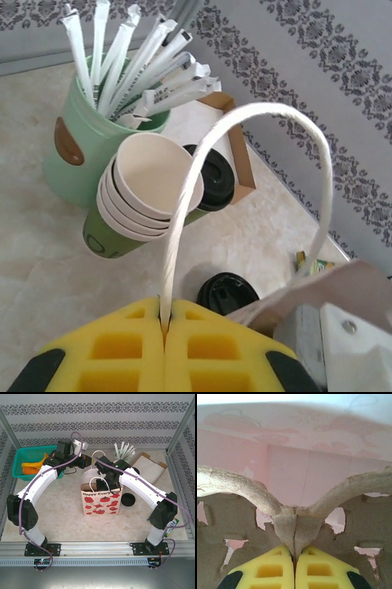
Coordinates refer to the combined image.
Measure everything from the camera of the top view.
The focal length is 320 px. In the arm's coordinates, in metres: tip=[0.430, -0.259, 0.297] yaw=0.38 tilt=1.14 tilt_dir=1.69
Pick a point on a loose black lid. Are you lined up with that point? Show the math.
Loose black lid: pixel (227, 292)
Going straight down, the gripper lands at: (19, 387)
Offset right in the picture ≈ 0.231 m
Offset up in the picture ≈ 0.120 m
Picture right, in the arm's axes = (cos(yaw), sin(yaw)) = (cos(0.38), sin(0.38)) = (0.929, 0.371)
Picture up, in the arm's axes = (-sin(yaw), cos(yaw)) = (-0.371, 0.929)
Move = offset right * picture right + offset up * picture up = 0.231 * (0.929, 0.371) + 0.120 * (-0.371, 0.929) = (0.170, 0.197) m
Target = tip + move = (0.430, -0.259) + (0.170, 0.197) = (0.600, -0.062) m
Distance to move = sqrt(0.170^2 + 0.197^2) = 0.260 m
Lined up (within 0.02 m)? 0.260 >= 0.02, so no
